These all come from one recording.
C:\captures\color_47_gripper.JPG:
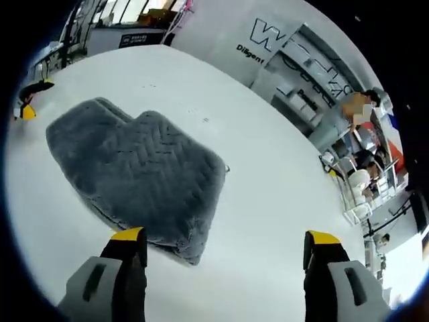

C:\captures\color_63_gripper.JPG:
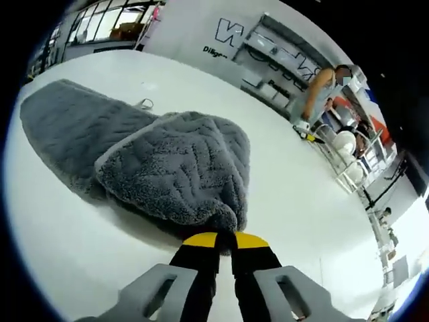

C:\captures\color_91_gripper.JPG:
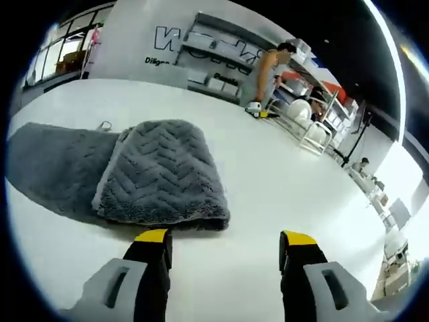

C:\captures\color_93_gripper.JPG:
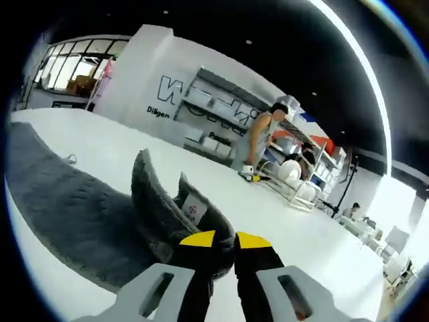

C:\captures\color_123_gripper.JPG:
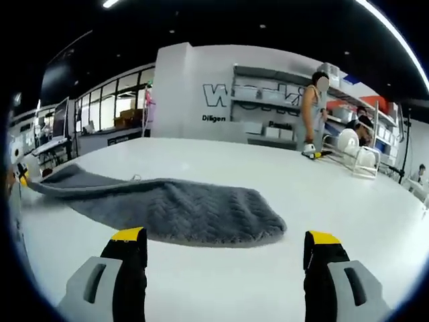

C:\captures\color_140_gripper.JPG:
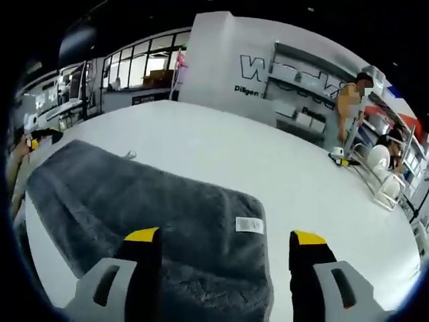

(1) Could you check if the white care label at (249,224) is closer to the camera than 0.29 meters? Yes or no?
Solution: Yes
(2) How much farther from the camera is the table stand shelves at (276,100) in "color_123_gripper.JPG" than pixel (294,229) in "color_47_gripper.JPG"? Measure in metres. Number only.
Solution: 1.769
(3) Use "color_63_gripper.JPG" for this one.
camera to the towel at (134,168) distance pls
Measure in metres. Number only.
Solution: 0.104
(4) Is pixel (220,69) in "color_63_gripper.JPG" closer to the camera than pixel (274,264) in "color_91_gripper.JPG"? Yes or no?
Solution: No
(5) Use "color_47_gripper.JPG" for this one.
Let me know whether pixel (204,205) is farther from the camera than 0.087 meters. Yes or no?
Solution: Yes
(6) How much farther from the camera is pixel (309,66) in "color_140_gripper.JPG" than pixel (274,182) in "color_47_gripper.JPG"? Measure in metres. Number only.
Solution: 1.263
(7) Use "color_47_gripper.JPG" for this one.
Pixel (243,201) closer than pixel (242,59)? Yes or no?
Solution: Yes
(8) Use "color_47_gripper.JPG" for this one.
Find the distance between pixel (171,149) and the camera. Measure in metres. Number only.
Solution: 0.200
